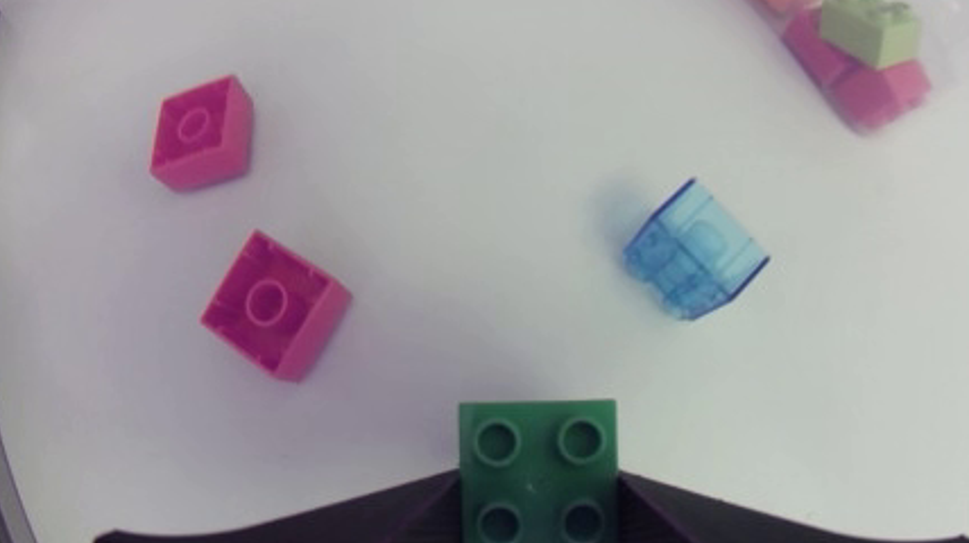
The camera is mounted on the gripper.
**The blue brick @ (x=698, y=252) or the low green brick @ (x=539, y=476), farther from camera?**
the blue brick

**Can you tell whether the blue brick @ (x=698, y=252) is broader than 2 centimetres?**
yes

